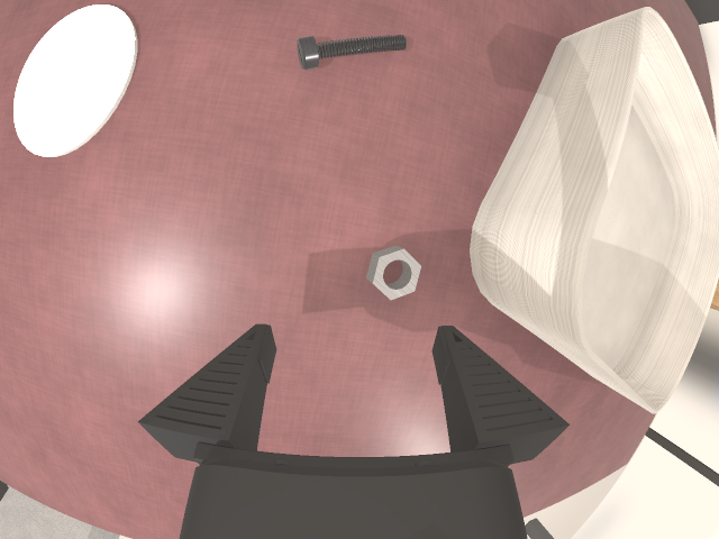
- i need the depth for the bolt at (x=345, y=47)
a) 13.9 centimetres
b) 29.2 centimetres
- a
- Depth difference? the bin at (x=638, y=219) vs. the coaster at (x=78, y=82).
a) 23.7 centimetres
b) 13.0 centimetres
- b
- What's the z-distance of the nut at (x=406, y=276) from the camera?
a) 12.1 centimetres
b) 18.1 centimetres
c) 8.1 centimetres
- b
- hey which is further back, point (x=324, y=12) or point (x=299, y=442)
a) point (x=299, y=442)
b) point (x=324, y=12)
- a
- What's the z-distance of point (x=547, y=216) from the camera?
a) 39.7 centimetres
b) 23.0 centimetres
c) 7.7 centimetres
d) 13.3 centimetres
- d
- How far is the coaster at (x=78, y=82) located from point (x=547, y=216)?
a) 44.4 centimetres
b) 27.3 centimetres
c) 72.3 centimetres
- b
